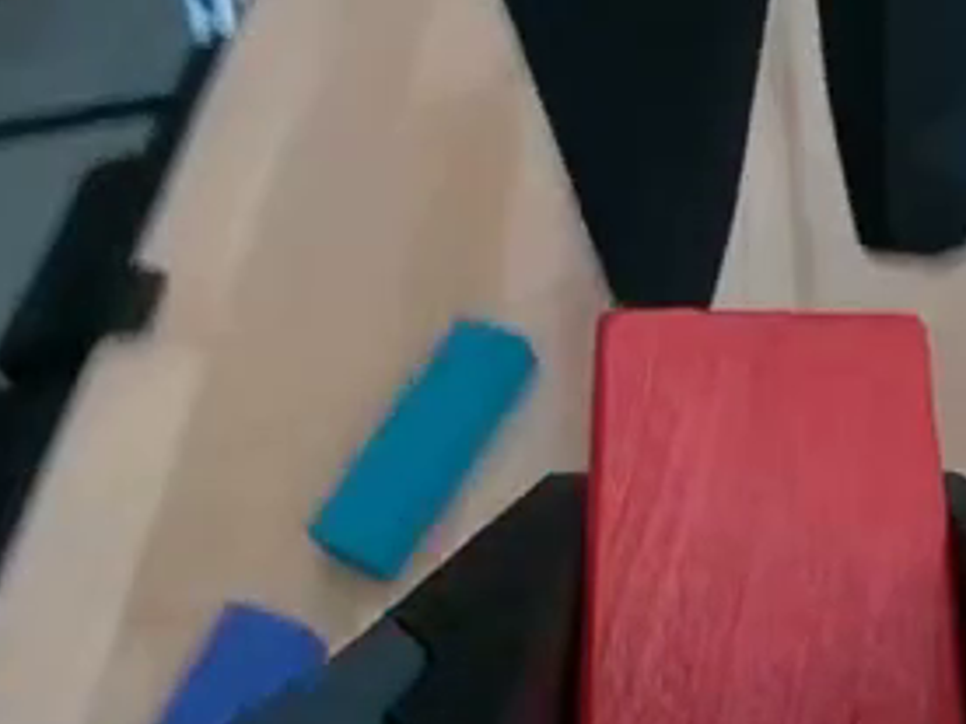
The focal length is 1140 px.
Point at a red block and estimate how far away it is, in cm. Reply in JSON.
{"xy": [768, 536], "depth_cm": 8.9}
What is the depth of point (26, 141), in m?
2.114
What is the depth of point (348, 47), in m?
0.442
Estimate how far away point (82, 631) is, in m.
0.295
